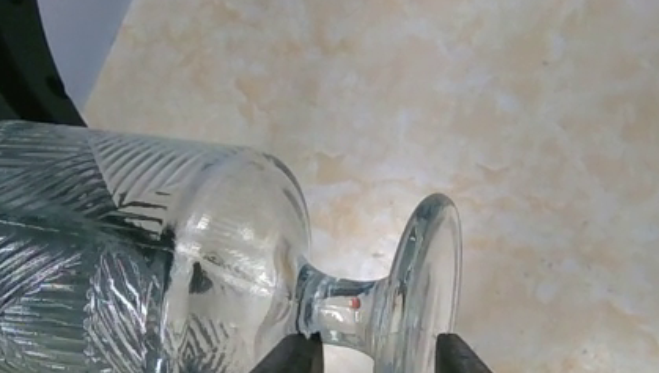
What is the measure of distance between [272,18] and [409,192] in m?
0.23

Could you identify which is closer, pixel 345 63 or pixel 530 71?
pixel 530 71

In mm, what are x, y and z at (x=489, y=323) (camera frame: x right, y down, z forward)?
(123, 105, 506)

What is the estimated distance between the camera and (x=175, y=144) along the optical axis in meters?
0.15

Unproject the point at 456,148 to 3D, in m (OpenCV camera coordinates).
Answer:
(0.103, -0.030, 0.547)

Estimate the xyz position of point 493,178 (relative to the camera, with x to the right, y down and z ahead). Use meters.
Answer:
(0.129, -0.006, 0.527)

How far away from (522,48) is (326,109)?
180mm

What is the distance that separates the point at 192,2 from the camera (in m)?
0.73

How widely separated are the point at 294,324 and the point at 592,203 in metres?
0.39

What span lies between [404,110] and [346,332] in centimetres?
44.9

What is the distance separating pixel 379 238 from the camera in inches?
22.38

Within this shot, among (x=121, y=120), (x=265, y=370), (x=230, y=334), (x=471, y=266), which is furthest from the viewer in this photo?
(x=121, y=120)

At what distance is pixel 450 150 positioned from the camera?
0.55 meters

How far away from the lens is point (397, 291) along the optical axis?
0.14 meters

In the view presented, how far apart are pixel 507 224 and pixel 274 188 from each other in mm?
396

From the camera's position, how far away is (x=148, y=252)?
13.2 centimetres

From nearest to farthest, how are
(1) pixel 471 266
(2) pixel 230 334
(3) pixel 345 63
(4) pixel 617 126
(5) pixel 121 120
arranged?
(2) pixel 230 334 < (4) pixel 617 126 < (1) pixel 471 266 < (3) pixel 345 63 < (5) pixel 121 120

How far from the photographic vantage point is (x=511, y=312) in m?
0.50

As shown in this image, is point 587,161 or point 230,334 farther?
point 587,161

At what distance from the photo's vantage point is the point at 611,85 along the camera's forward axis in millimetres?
493

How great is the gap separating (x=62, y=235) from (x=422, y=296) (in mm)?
73

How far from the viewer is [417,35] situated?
58.4 centimetres
